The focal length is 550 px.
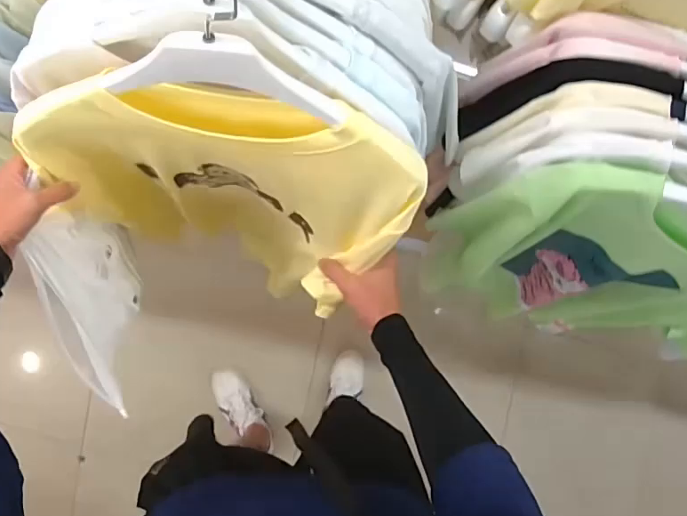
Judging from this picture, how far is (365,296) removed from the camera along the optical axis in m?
0.58

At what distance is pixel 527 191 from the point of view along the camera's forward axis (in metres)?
0.55

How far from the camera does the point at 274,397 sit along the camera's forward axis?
1.43m

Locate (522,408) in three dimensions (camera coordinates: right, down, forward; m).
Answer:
(0.548, 0.418, 1.528)

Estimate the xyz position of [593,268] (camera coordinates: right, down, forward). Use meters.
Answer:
(0.351, 0.001, 0.707)

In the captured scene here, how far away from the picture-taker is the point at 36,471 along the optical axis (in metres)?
1.33

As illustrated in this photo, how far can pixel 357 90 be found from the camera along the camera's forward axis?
1.492ft

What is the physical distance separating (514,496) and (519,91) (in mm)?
433

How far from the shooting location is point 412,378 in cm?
54.9

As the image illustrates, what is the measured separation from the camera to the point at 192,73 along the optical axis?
388 millimetres

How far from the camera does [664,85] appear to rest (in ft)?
1.57

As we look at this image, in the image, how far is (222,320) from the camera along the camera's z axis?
4.851ft

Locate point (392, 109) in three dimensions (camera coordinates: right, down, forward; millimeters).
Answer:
(48, -135, 483)
